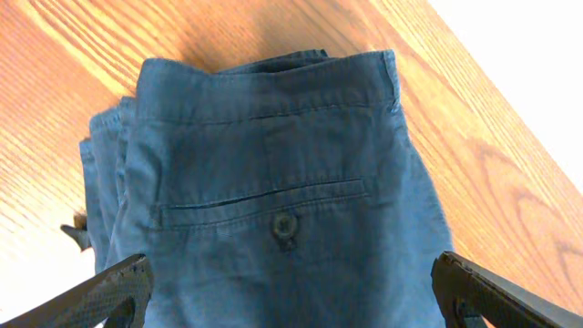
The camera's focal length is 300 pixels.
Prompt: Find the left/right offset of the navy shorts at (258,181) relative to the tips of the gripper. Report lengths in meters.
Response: Left by 0.023 meters

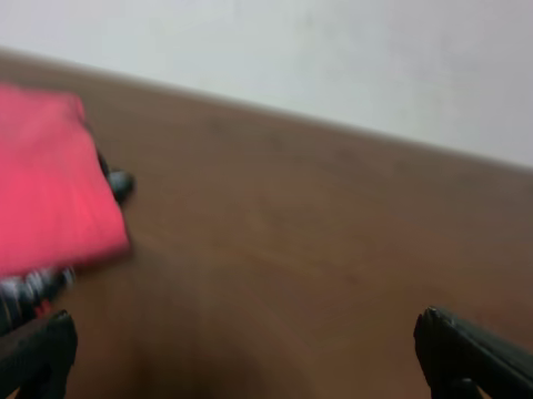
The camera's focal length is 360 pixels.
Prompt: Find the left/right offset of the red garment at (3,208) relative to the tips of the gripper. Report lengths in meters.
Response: Left by 0.149 meters

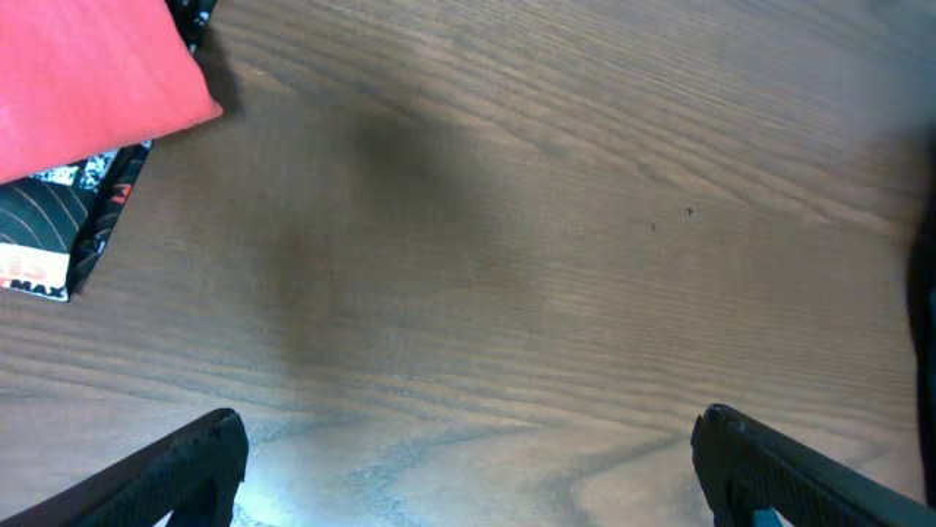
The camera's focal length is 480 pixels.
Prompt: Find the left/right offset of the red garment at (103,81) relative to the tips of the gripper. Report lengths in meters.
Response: Left by 0.155 meters

